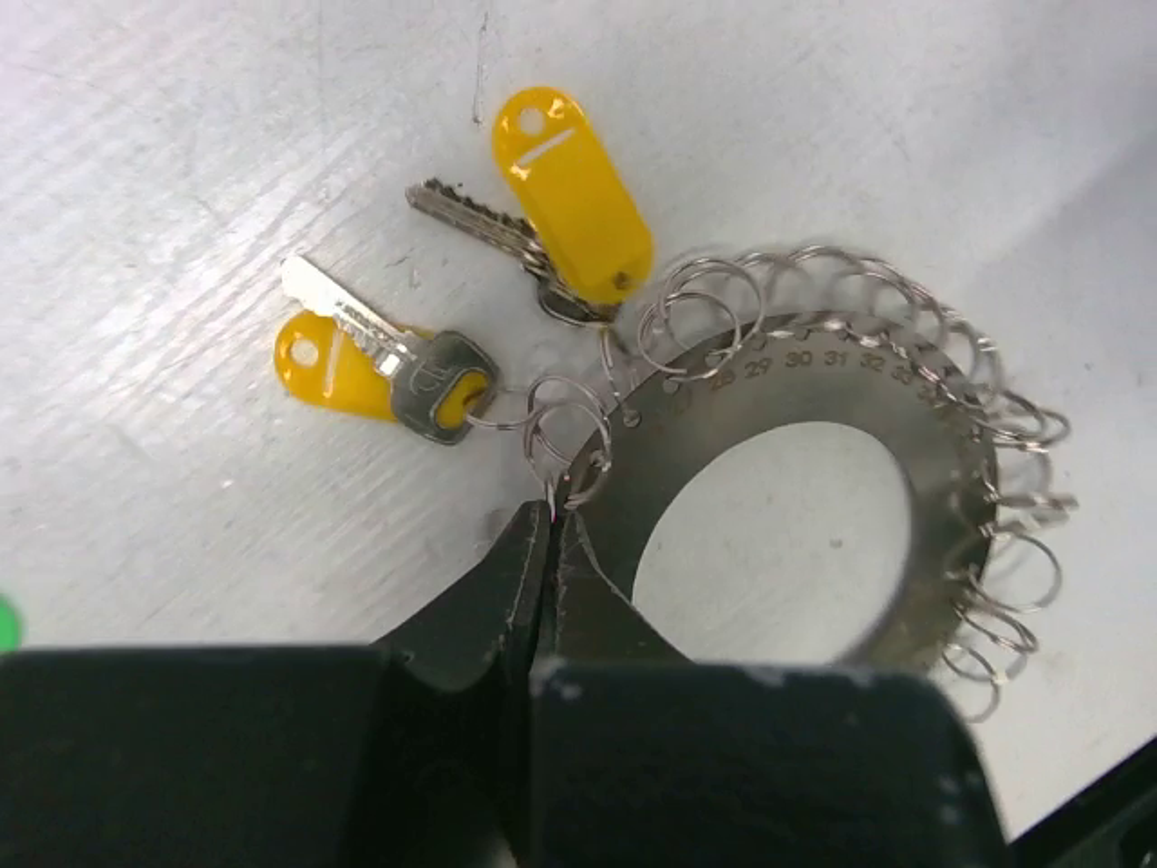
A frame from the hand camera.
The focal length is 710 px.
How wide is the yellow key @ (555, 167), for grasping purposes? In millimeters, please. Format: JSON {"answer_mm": 21}
